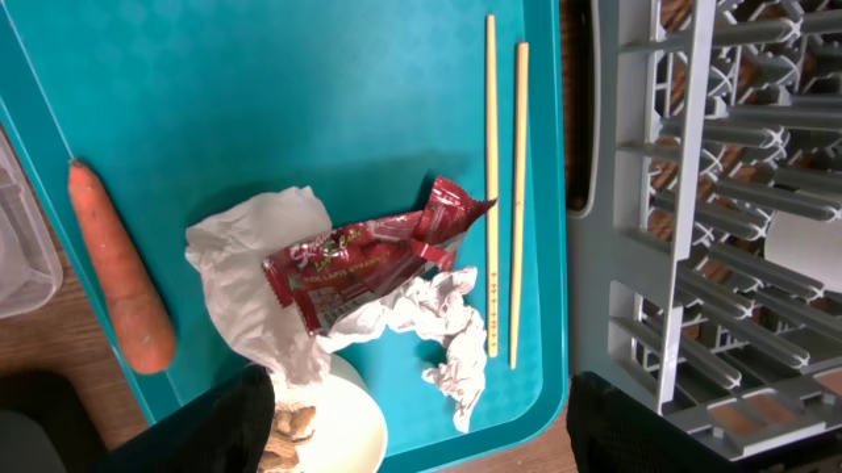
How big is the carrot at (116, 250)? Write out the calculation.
Real size ≈ 12.3 cm
Edges: (90, 169), (157, 371)
Size in pixels = sqrt((157 - 90)^2 + (371 - 169)^2) = 213 px
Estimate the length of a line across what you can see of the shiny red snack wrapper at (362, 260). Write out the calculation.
Real size ≈ 13.1 cm
Edges: (280, 302), (481, 201)
Size in pixels = sqrt((481 - 280)^2 + (302 - 201)^2) = 225 px
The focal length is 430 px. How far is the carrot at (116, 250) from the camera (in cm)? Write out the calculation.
Depth = focal length * real size / size in pixels = 430 * 12.3 / 213 = 24.8 cm
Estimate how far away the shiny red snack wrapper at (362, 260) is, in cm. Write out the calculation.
Depth = focal length * real size / size in pixels = 430 * 13.1 / 225 = 25.0 cm
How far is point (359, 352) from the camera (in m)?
0.311
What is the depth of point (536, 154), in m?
0.287
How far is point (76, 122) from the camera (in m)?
0.229
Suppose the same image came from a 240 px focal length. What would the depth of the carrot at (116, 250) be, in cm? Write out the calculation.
Depth = focal length * real size / size in pixels = 240 * 12.3 / 213 = 13.9 cm
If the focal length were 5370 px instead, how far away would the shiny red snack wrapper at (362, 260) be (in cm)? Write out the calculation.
Depth = focal length * real size / size in pixels = 5370 * 13.1 / 225 = 312.7 cm
